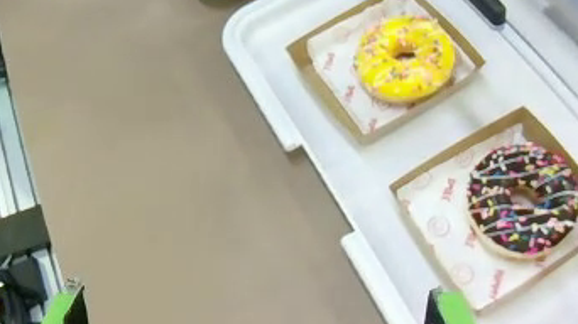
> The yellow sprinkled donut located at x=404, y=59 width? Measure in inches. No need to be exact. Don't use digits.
Four inches.
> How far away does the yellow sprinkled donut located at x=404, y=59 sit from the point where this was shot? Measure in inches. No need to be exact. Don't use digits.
Twenty-one inches.
